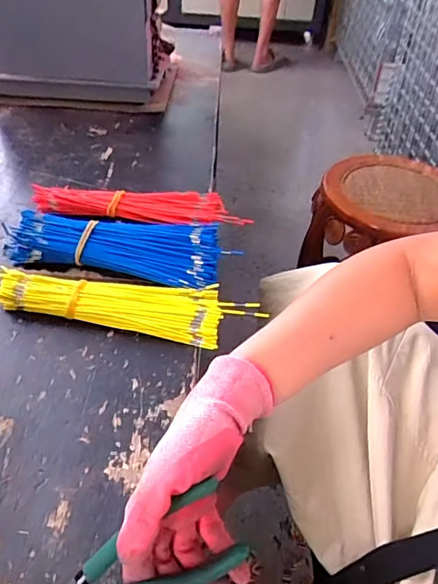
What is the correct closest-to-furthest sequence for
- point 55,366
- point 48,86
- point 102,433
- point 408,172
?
point 102,433 < point 55,366 < point 48,86 < point 408,172

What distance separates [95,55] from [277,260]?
0.759 meters

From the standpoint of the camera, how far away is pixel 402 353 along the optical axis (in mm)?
540

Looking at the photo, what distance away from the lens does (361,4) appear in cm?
216.3

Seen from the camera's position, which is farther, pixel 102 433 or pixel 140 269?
pixel 140 269

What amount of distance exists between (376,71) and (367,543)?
6.032ft

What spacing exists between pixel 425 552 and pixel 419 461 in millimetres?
102

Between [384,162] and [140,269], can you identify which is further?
[384,162]

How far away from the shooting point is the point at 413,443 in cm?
50.5

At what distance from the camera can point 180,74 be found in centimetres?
99.5

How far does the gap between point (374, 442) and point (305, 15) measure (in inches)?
100.65

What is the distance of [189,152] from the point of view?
0.788 metres

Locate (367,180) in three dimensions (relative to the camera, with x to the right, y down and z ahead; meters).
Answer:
(0.324, -0.244, 1.081)

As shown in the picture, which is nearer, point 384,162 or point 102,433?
point 102,433

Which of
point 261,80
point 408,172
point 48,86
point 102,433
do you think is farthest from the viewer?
point 261,80

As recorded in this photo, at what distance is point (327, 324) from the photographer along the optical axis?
0.372m

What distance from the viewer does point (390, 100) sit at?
1.629 meters

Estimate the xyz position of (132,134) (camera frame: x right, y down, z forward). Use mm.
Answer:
(-143, -262, 823)

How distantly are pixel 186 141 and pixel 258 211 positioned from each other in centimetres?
77.7

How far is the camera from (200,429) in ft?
1.010

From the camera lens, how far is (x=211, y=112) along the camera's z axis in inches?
35.18

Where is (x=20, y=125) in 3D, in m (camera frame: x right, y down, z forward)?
(-0.332, -0.279, 0.826)

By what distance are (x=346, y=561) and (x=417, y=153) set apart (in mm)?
1187
